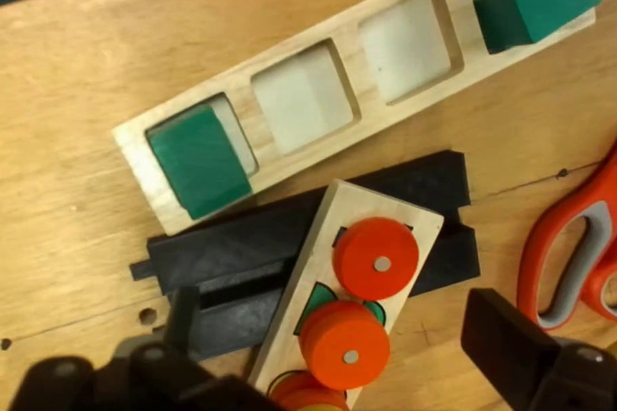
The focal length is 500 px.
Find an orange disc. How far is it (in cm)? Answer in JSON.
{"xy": [345, 345], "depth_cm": 21.2}
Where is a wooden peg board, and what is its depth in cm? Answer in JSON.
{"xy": [360, 203], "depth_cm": 21.4}
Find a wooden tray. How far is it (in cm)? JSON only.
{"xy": [360, 71], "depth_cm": 21.9}
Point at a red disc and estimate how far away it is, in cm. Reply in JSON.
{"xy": [372, 253], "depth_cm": 20.9}
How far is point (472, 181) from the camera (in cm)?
25.0
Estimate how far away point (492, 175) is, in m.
0.250
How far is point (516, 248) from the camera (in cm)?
26.2
